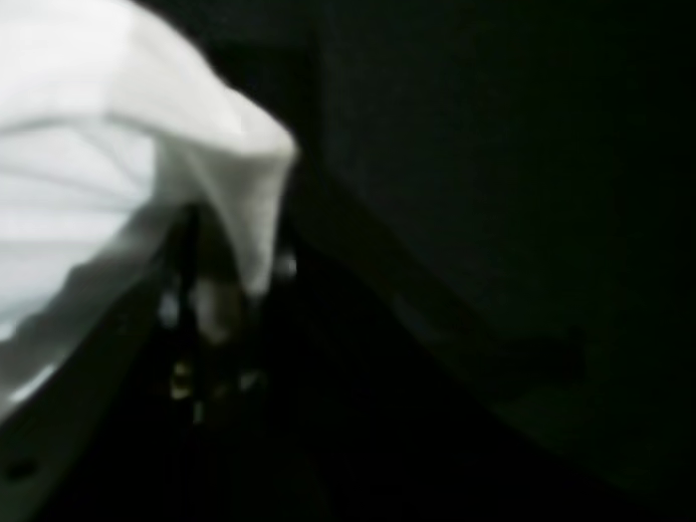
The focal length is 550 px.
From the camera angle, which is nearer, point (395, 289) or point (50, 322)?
point (50, 322)

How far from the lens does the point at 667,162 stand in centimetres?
19.0

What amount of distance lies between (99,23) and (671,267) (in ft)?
0.59

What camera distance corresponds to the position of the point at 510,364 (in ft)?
0.57

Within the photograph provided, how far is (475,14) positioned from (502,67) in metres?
0.02

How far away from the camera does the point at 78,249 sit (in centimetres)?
10.7

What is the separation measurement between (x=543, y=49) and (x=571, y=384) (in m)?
0.10

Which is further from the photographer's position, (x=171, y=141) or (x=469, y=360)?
(x=469, y=360)

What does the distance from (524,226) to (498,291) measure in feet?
0.07

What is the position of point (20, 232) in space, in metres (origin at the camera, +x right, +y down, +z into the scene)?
(-0.068, -0.006, 0.105)

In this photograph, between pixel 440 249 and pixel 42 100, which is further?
pixel 440 249

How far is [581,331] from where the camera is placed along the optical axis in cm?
18.1

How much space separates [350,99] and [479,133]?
4.0cm

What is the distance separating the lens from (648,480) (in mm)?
193

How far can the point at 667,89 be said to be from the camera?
18.9 cm

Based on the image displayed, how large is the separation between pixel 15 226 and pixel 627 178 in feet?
0.57

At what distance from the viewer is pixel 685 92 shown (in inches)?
7.52

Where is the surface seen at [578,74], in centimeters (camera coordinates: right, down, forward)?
(6.7, -5.6, 17.7)

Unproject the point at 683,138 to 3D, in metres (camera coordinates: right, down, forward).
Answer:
(0.102, -0.039, 0.191)

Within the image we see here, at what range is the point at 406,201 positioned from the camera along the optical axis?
0.519 ft

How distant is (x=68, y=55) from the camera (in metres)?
0.10
